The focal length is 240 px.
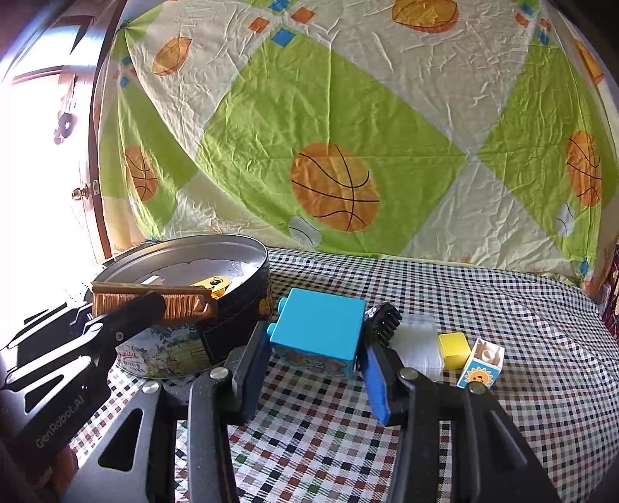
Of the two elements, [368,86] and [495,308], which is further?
[368,86]

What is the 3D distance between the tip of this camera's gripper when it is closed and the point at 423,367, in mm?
121

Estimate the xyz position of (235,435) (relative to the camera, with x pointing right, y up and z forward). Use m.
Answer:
(-0.059, -0.129, 0.141)

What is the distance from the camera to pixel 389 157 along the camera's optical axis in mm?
346

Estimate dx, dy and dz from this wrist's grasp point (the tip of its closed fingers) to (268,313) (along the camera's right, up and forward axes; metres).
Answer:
(-0.053, -0.020, 0.148)

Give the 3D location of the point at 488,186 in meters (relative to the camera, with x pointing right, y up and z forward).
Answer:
(0.305, 0.138, 0.311)

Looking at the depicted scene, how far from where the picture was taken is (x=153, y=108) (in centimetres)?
41.3

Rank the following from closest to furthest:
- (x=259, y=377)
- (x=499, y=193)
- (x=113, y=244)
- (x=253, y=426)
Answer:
(x=259, y=377) < (x=253, y=426) < (x=499, y=193) < (x=113, y=244)

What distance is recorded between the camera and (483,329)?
0.783ft

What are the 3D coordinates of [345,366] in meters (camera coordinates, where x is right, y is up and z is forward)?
(0.015, -0.045, 0.098)

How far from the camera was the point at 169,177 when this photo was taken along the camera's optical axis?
0.48m

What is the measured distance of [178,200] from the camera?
50.0 cm

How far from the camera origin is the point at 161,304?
11.9 centimetres

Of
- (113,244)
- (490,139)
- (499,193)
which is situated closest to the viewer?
(490,139)

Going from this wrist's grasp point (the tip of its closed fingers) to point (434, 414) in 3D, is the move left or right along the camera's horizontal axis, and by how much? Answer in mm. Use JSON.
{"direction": "right", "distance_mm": 35}

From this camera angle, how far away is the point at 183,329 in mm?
174

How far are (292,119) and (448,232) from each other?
34.1 centimetres

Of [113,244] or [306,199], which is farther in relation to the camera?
[113,244]

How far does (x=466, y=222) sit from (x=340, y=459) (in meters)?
0.41

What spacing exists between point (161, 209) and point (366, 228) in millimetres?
502

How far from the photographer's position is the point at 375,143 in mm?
341

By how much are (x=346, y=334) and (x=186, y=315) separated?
110 millimetres

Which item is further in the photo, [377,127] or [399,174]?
[399,174]

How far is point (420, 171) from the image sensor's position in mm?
342

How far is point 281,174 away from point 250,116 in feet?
0.43

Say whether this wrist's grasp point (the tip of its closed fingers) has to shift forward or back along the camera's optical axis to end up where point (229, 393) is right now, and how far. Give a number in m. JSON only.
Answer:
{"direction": "back", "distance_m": 0.059}

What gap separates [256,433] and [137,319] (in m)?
0.12
